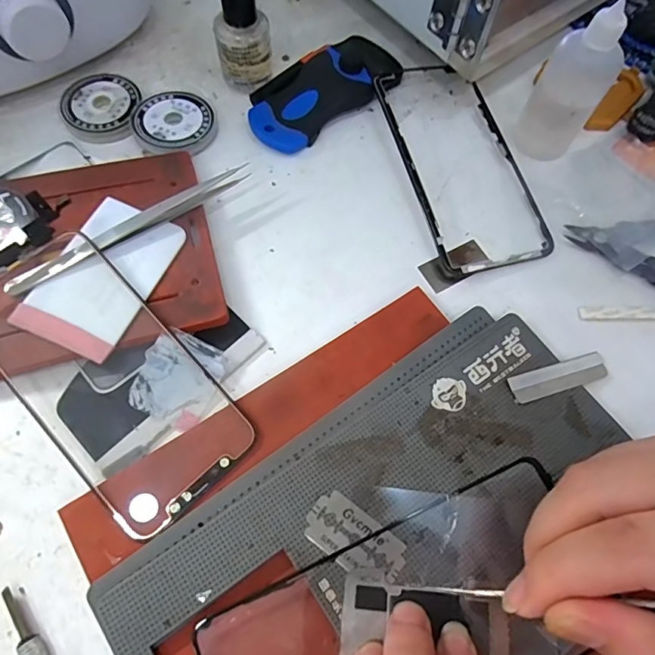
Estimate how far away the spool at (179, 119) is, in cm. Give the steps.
Edges: (130, 124), (217, 124)
True size across the line of sight: about 5.2 cm
Size in pixels = 217 - 130 = 87 px
Focal length: about 470 px
Distance = focal length * true size / size in pixels = 470 * 5.2 / 87 = 28.1 cm
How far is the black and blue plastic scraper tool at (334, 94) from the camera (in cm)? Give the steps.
Edges: (255, 137), (382, 48)
True size across the line of sight: about 9.6 cm
Size in pixels = sqrt((382 - 255)^2 + (137 - 48)^2) = 155 px
Distance = focal length * true size / size in pixels = 470 * 9.6 / 155 = 29.1 cm
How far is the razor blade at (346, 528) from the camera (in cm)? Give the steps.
Edges: (311, 507), (398, 575)
True size across the line of sight: about 4.5 cm
Size in pixels = sqrt((398 - 311)^2 + (575 - 507)^2) = 110 px
Distance = focal length * true size / size in pixels = 470 * 4.5 / 110 = 19.2 cm
